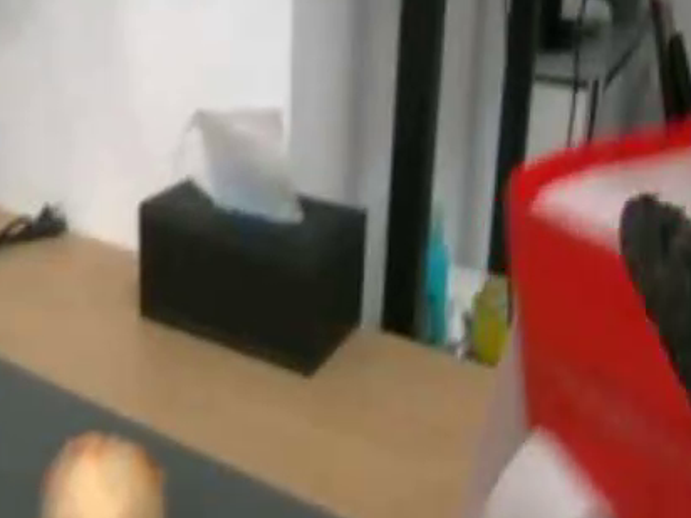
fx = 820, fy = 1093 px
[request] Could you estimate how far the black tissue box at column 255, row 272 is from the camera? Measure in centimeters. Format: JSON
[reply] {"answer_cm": 77.2}
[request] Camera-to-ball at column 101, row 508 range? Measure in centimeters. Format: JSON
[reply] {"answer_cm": 50.8}
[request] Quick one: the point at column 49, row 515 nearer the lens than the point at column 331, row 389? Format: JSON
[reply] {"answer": true}
